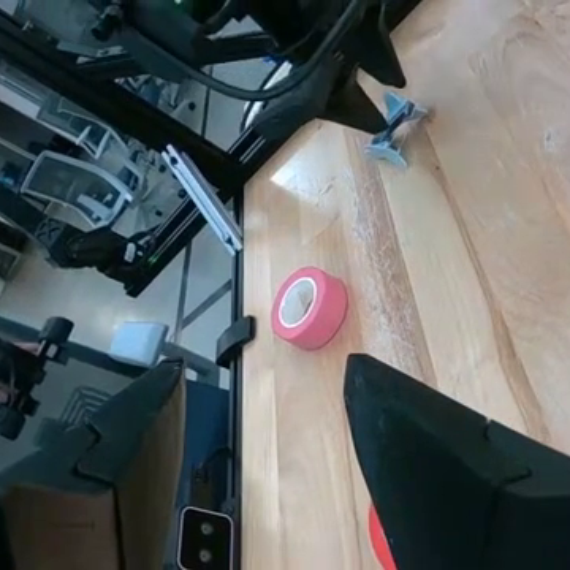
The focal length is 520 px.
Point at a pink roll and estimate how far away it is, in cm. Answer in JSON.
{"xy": [309, 307], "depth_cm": 38.9}
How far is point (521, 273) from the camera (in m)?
0.278
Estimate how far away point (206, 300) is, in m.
2.684
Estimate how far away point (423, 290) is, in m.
0.332
